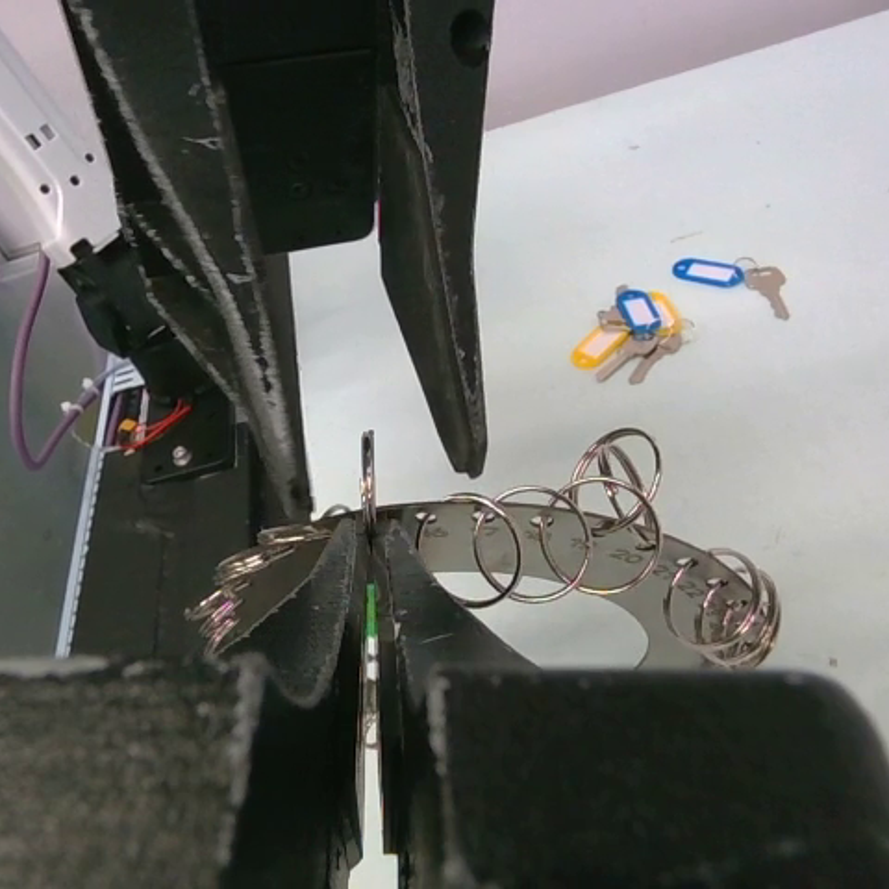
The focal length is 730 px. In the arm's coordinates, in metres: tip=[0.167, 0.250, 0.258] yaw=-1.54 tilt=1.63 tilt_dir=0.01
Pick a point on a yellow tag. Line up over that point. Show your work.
Yellow tag: at (589, 352)
Going straight down, the gripper lands at: (499, 842)
Error right in the picture ~ 0.098 m
Error up in the picture ~ 0.297 m
Picture right, in the arm's axes = (cos(yaw), sin(yaw)) = (cos(-1.54), sin(-1.54)) = (0.031, -1.000)
Picture up, in the arm's axes = (-sin(yaw), cos(yaw)) = (1.000, 0.031)
Move = error right * picture right + error up * picture up = 0.098 * (0.031, -1.000) + 0.297 * (1.000, 0.031) = (0.300, -0.089) m
New position = tip + move = (0.167, 0.250) + (0.300, -0.089) = (0.467, 0.161) m
Distance to move = sqrt(0.300**2 + (-0.089)**2) = 0.313 m
Lined up already (within 0.02 m)? 0.313 >= 0.02, so no
